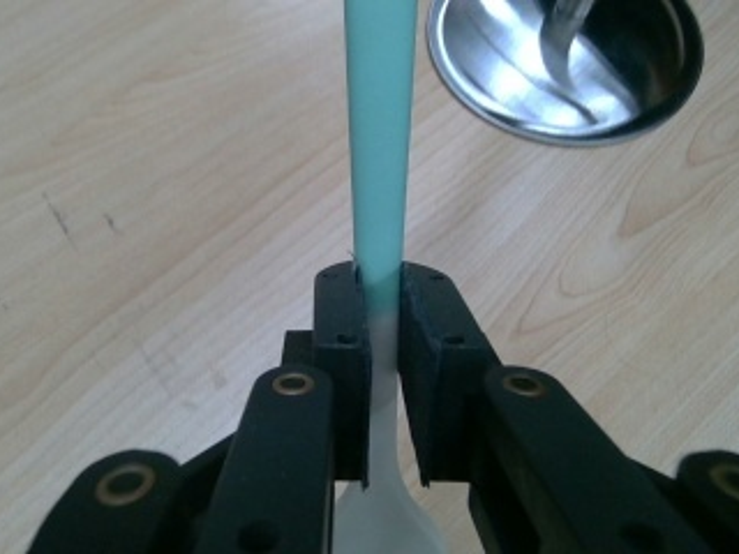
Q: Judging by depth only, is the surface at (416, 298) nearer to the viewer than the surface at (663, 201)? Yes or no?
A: yes
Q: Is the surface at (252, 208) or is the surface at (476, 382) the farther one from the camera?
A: Farther: the surface at (252, 208)
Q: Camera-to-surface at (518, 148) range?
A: Looks like 263 mm.
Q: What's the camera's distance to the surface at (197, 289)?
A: Around 232 mm.
